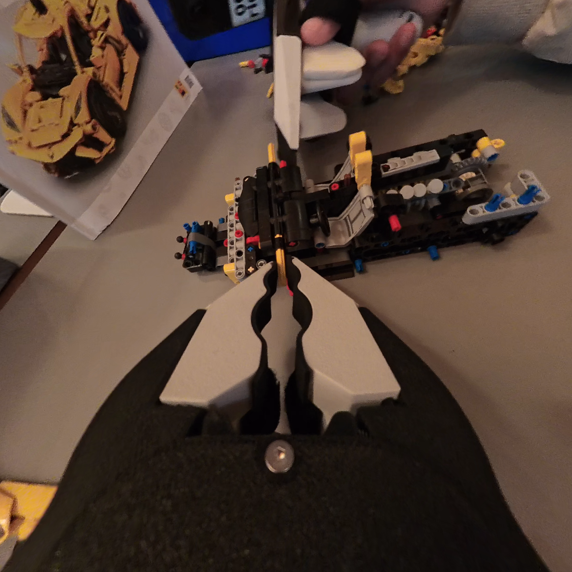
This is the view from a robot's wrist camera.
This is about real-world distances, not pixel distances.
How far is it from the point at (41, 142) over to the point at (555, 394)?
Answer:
Close to 15.3 inches.
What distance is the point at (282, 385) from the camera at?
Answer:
I'd estimate 6.0 inches.
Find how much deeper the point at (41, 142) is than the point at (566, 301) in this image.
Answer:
It's 2.7 inches deeper.
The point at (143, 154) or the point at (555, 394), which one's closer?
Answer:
It looks like the point at (555, 394) is nearer.
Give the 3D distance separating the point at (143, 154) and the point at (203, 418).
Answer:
Looks like 12.9 inches.
